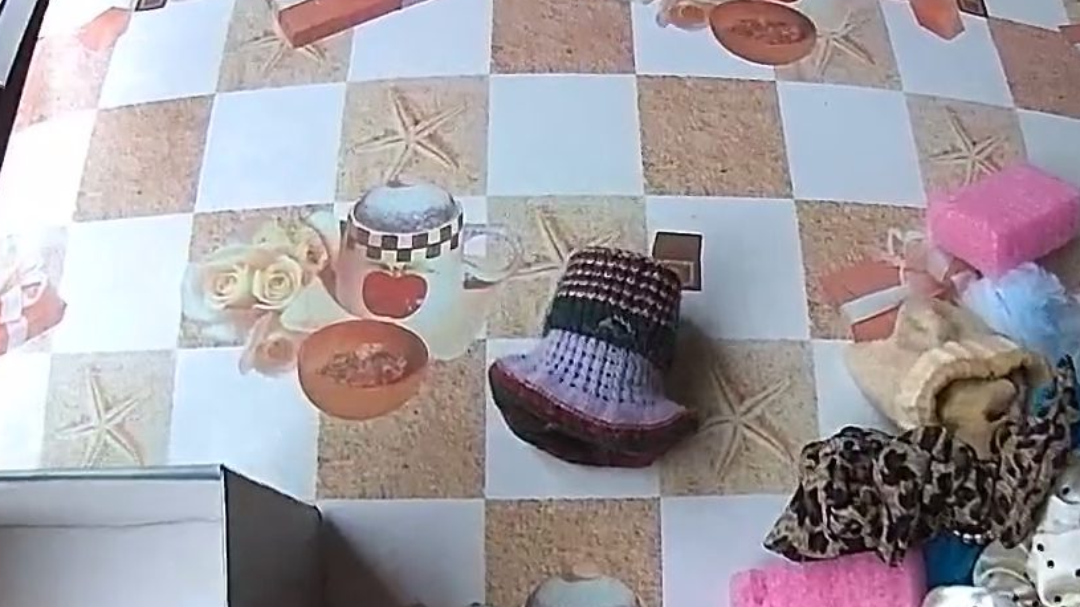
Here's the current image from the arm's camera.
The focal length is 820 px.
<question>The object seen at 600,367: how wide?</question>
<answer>2.7 inches</answer>
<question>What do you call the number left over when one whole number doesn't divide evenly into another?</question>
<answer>The remainder</answer>
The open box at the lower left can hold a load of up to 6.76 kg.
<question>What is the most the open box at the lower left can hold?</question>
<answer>The open box can hold up to 6.76 kg.</answer>
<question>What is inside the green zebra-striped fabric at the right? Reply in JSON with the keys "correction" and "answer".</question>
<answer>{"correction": "The fabric at the right is not green with zebra stripes; it is tan and black with a leopard-like print.", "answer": null}</answer>
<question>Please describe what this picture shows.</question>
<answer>A knitted item with striped, dark and lilac sections sits on a checkered tablecloth printed with starfish, roses and cups, with an open box at the lower left and a pile of fabric items and pink sponge-like blocks at the right.</answer>
